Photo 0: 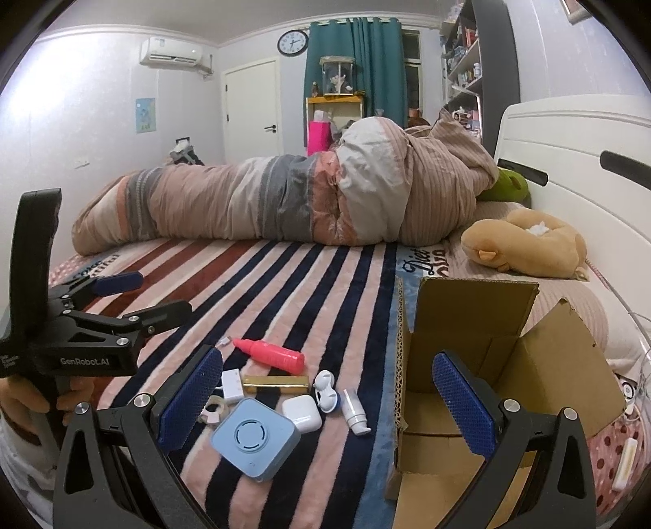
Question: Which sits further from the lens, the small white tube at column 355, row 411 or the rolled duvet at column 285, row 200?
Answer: The rolled duvet

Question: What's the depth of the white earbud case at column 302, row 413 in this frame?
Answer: Around 26.6 centimeters

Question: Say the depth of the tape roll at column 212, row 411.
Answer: Around 27.3 centimeters

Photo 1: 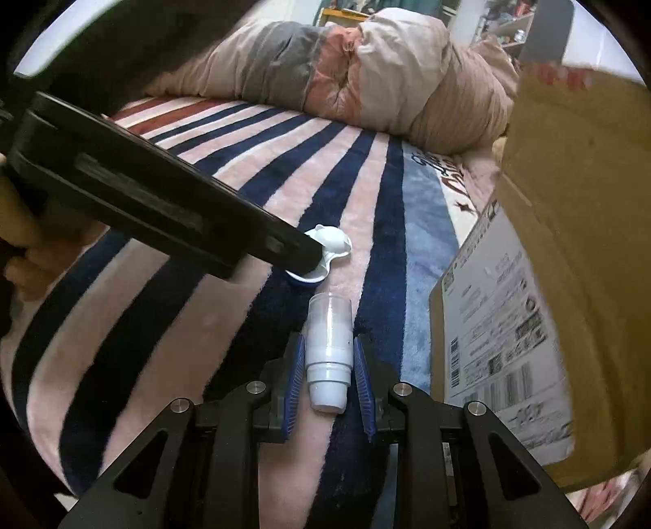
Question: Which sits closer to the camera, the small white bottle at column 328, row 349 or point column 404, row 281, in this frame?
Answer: The small white bottle at column 328, row 349

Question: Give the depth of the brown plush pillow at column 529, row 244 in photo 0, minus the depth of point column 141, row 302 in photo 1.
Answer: 24.5 centimeters

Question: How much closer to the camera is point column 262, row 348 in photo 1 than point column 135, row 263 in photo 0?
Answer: 50.8 centimeters

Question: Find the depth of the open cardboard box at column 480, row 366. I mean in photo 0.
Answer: Around 24.7 centimeters

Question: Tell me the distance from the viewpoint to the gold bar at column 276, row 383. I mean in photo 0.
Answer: Around 30.6 centimeters

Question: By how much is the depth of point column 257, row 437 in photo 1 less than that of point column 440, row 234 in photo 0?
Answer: 57.9 centimeters

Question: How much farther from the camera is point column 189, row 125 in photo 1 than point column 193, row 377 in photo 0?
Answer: 23.5 centimeters

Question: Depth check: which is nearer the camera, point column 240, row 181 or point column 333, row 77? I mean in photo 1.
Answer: Point column 240, row 181

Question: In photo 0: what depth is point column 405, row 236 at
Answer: Around 66.3 centimeters

